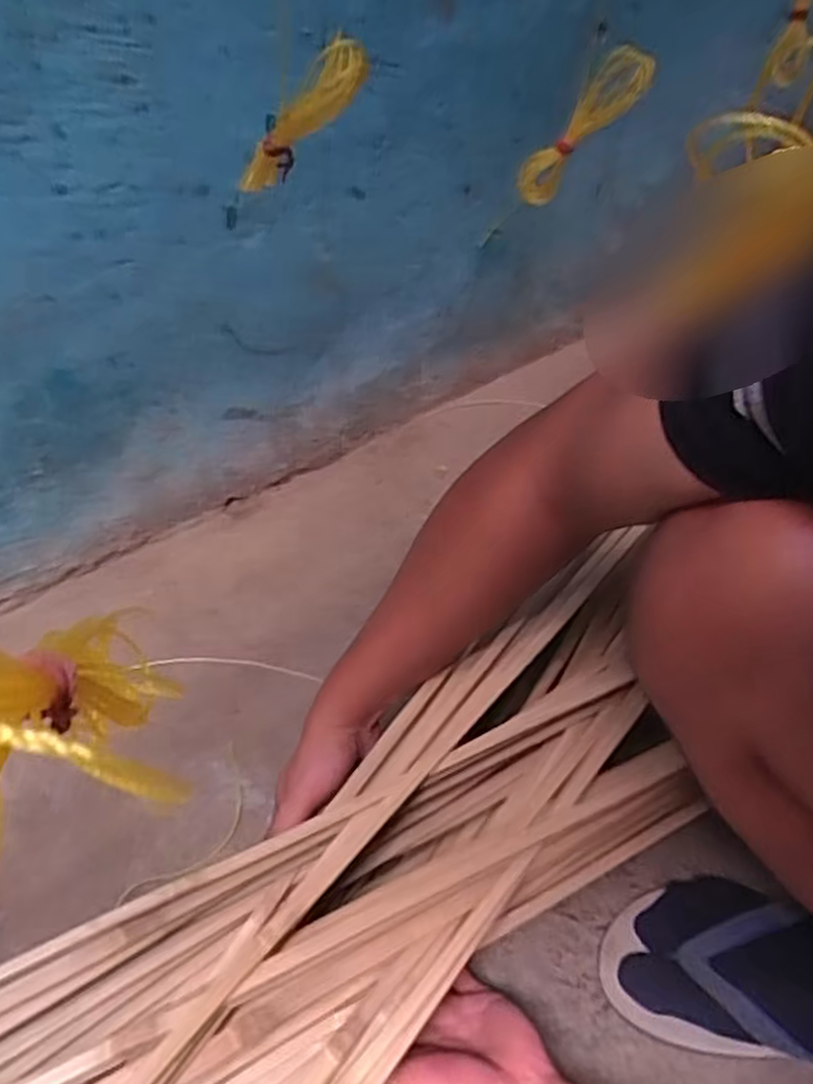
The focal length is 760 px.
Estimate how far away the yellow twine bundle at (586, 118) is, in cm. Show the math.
Edge pixels: (643, 51), (525, 203)
Actual size ~ 10.5 cm
Apparent size = sqrt((643 - 525)**2 + (203 - 51)**2) = 192 px
Distance from the camera = focal length * actual size / apparent size = 760 * 10.5 / 192 = 41.6 cm
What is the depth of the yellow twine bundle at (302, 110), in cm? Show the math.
Edge pixels: (360, 43), (253, 193)
Actual size ~ 7.1 cm
Apparent size = sqrt((360 - 253)**2 + (193 - 43)**2) = 184 px
Distance from the camera = focal length * actual size / apparent size = 760 * 7.1 / 184 = 29.3 cm
